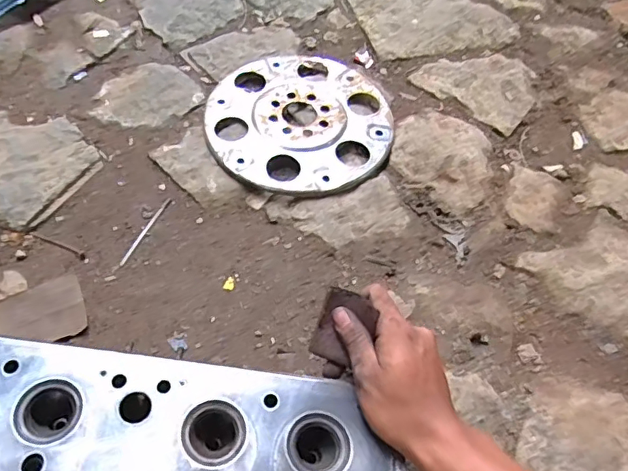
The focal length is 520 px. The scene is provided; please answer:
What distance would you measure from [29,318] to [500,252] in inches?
22.54

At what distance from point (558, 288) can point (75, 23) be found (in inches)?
31.11

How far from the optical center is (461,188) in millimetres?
717

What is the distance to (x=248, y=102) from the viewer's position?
73.9 centimetres

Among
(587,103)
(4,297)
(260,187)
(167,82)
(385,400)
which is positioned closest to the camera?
(385,400)

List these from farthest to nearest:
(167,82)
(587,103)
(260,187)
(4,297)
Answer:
(587,103) > (167,82) > (260,187) > (4,297)

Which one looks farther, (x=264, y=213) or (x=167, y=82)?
(x=167, y=82)

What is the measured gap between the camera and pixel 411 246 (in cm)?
67.3

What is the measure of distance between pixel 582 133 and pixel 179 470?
74.4 centimetres

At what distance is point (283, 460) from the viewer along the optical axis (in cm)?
39.9

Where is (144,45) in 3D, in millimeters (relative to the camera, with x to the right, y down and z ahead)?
(-261, -291, 788)

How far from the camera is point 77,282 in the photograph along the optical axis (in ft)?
1.967

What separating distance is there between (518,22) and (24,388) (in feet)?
3.064

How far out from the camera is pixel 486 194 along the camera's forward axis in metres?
0.723

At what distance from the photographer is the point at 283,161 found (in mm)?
694

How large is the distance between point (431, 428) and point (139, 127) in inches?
21.76

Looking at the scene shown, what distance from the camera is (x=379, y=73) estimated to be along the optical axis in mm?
829

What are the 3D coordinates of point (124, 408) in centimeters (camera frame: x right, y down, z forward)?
(-14.9, 13.6, 40.2)

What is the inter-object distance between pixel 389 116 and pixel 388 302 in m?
0.390

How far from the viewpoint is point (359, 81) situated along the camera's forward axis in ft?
2.564

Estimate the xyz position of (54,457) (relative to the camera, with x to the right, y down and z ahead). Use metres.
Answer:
(-0.192, 0.164, 0.374)

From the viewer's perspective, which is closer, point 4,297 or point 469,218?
point 4,297

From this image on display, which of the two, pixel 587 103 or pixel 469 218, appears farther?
pixel 587 103
